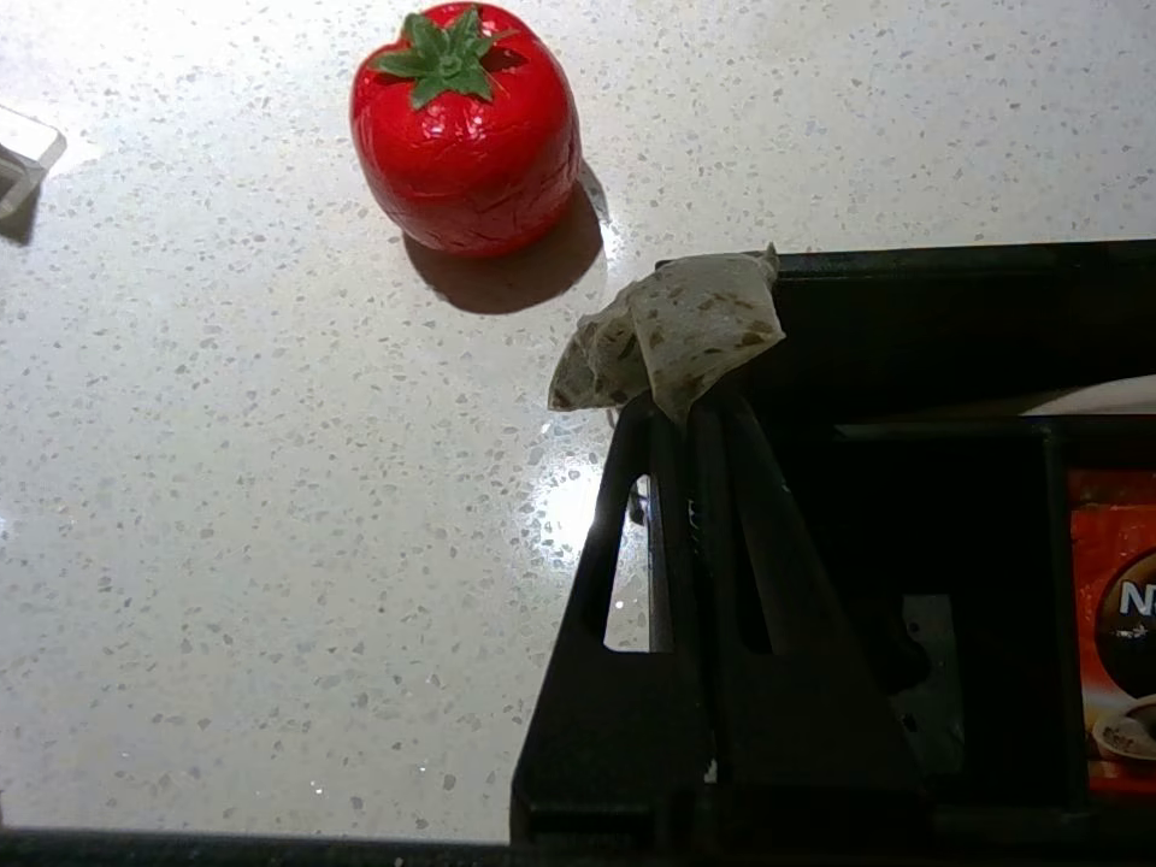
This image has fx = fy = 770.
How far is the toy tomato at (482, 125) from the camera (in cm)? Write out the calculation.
Real size ≈ 6.9 cm
Edges: (361, 165), (573, 97)
Apparent size = √((573 − 361)² + (165 − 97)²) = 223 px
Distance = focal length × real size / apparent size = 770 × 6.9 / 223 = 23.8 cm
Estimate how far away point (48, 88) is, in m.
0.335
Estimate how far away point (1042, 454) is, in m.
0.156
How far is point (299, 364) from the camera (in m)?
0.273
